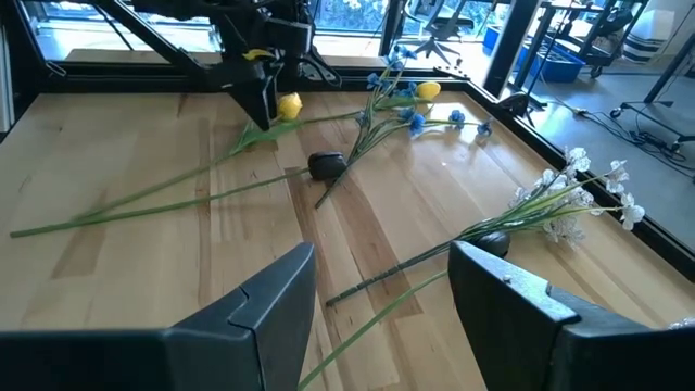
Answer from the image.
> Sweeping left in the camera image, does the gripper travel toward or away from the yellow flower at (290,102)? Format: JSON
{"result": "toward"}
> Pick the item nearer the photo's right edge: the yellow flower at (290,102) or the stem at (402,298)? Format: JSON
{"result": "the stem"}
